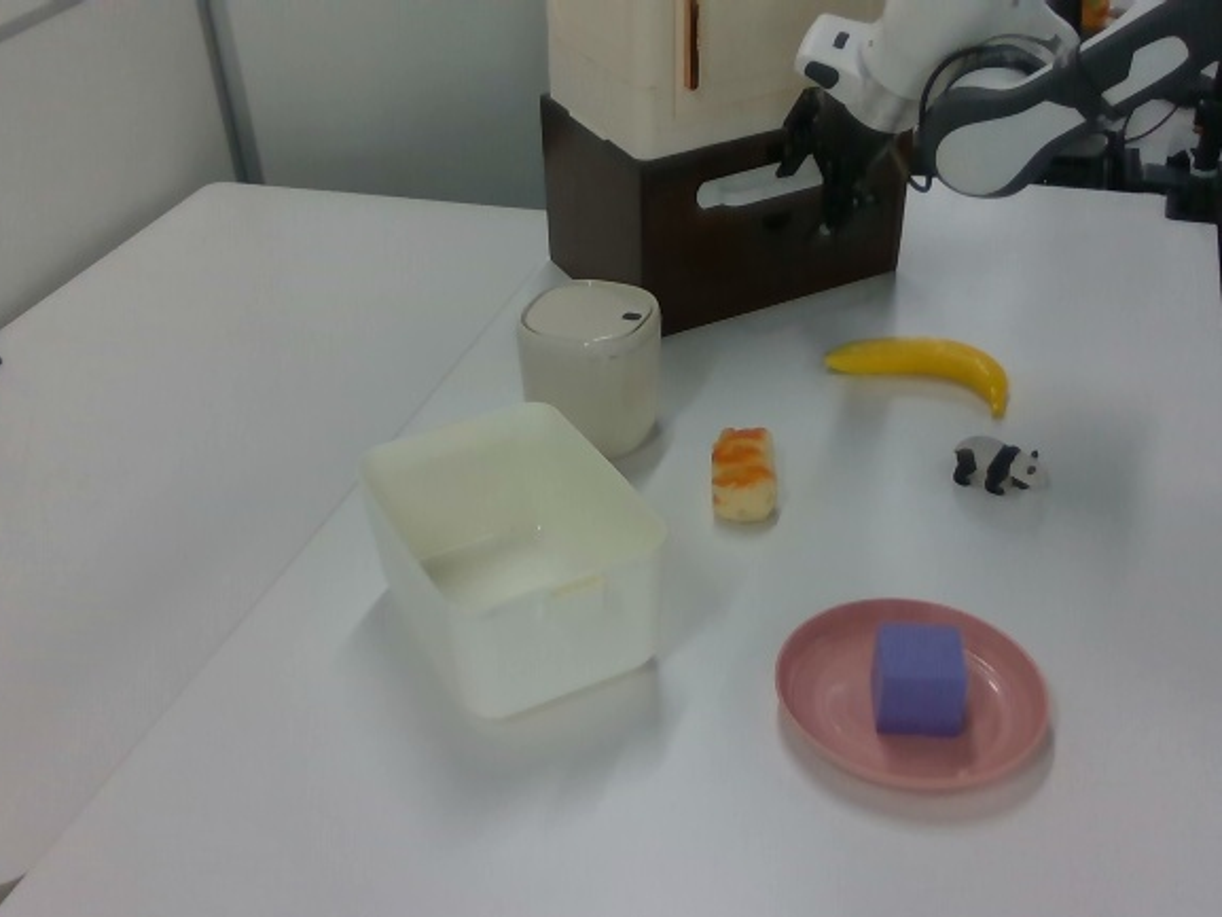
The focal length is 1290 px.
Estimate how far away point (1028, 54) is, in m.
1.067
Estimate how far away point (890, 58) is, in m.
1.129
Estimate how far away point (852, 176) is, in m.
1.261
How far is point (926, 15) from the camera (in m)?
1.076
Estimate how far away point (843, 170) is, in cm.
126.7
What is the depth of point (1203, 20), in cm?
92.1
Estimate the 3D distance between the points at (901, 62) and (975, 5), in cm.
8.5
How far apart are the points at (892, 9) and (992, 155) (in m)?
0.165
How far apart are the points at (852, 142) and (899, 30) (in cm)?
13.5
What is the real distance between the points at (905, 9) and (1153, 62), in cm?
22.0
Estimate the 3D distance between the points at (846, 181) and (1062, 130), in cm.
27.6
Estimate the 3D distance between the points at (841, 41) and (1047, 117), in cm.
23.8
